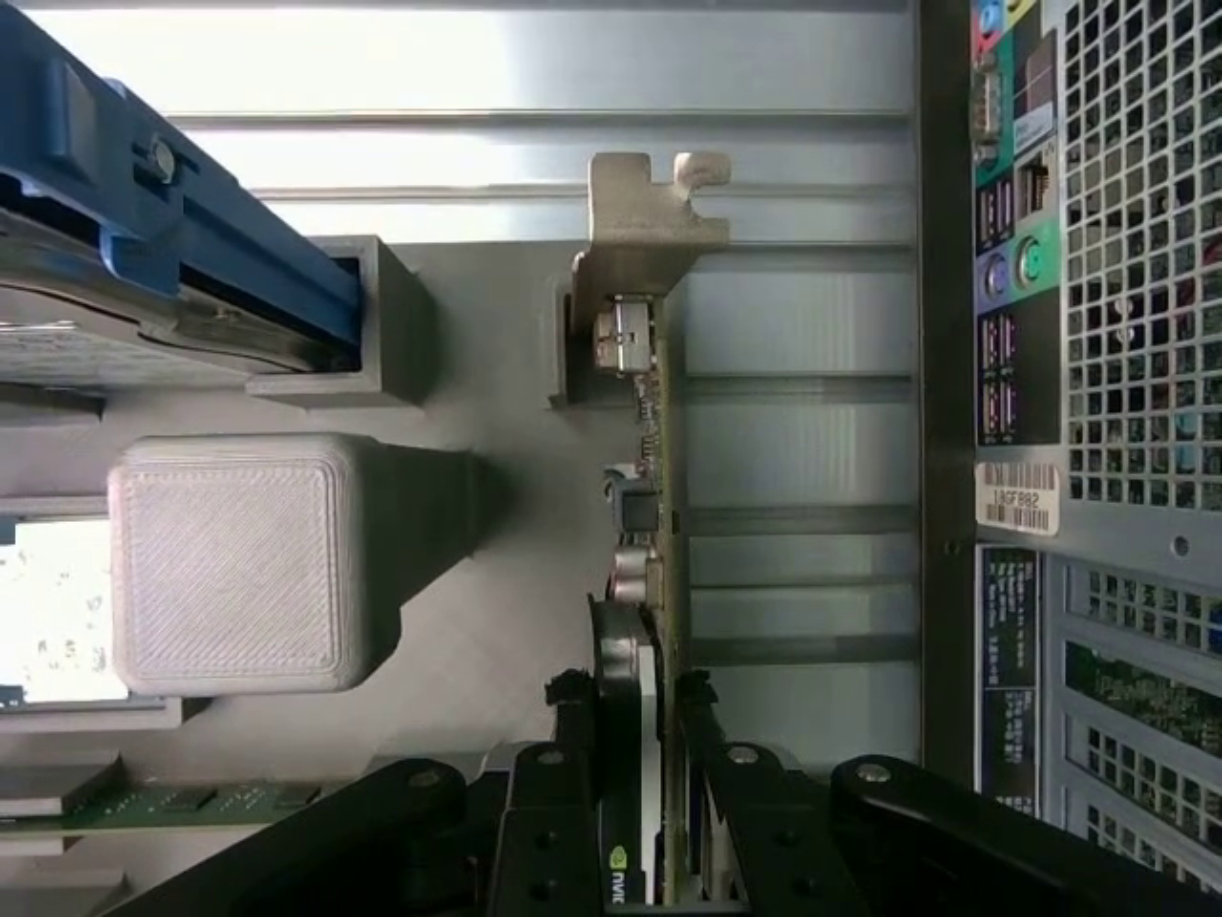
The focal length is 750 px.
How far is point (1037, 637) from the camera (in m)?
0.21
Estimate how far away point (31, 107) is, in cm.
7.2
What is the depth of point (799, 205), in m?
0.23
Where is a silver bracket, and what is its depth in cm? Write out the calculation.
Location: (646, 230)
Endpoints: (591, 241), (726, 244)
Apparent size = √((726 − 591)² + (244 − 241)²) = 135 px
True size ≈ 2.2 cm
Depth = focal length × true size / apparent size = 750 × 2.2 / 135 = 12.2 cm
